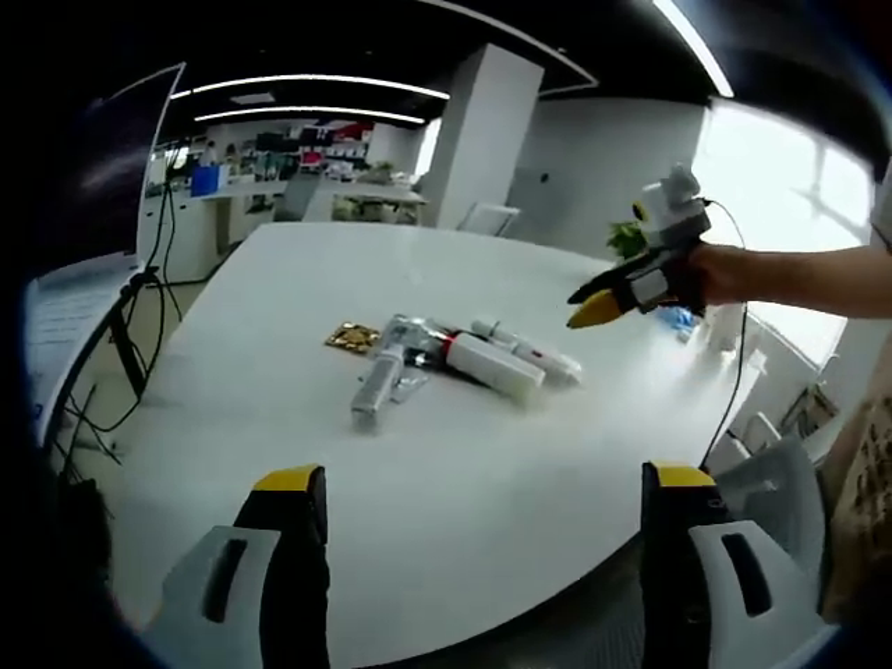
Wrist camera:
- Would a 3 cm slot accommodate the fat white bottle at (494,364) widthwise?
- no
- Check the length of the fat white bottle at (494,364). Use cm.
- 12.0 cm
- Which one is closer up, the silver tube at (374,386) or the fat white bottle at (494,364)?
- the silver tube
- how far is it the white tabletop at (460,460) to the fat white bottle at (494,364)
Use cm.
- 12.6 cm
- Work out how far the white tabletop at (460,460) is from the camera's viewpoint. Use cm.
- 25.9 cm
